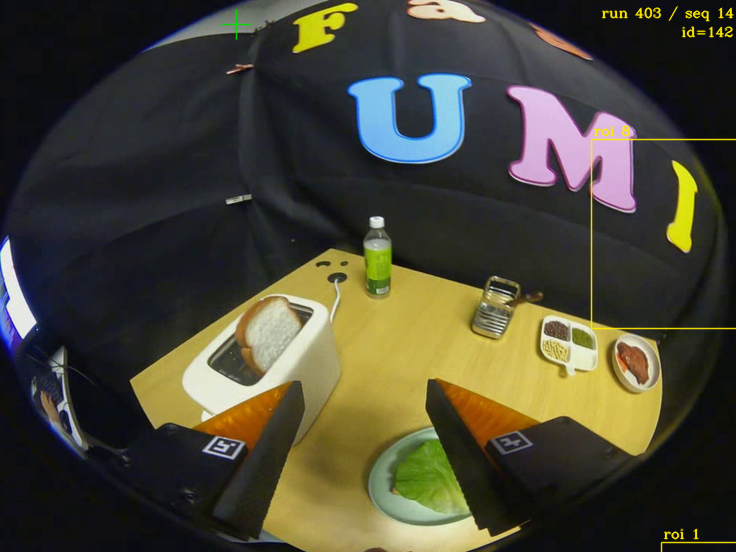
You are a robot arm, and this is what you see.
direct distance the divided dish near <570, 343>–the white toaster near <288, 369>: 54.3cm
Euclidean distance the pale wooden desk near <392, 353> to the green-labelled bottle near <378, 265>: 22.6cm
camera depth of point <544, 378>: 35.0cm
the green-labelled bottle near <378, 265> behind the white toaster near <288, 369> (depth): 32.9cm
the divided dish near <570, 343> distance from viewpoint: 39.1cm
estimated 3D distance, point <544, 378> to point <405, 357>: 28.3cm
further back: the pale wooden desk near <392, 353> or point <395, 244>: point <395, 244>
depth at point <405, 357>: 43.8cm
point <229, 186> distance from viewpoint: 75.1cm
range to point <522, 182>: 47.1cm
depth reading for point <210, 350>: 24.2cm
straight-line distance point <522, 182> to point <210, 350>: 69.2cm
